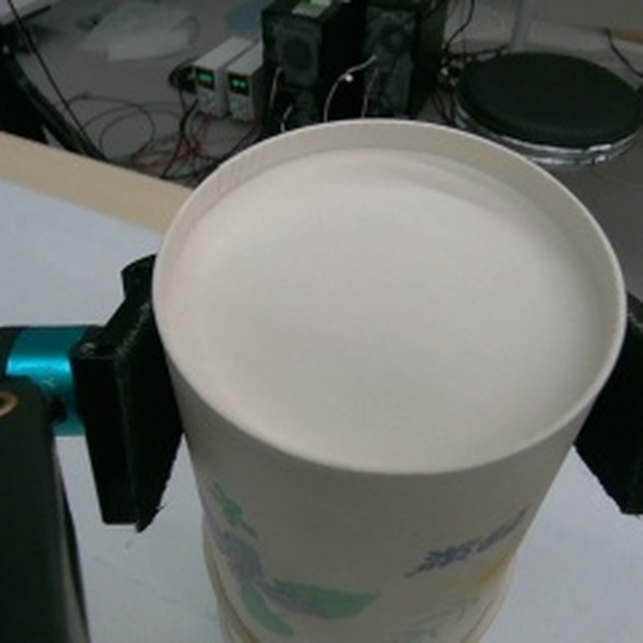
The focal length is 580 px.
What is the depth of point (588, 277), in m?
0.09
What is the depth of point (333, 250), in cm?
9.0
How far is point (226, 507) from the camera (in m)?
0.08
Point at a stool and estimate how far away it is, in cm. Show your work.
Position in the image: (553, 100)
Opposite edges: (469, 67), (628, 143)
Size in pixels = sqrt((628 - 469)^2 + (143 - 67)^2) = 176 px
True size ≈ 30.5 cm
Distance from the camera = focal length * true size / size in pixels = 580 * 30.5 / 176 = 100.5 cm
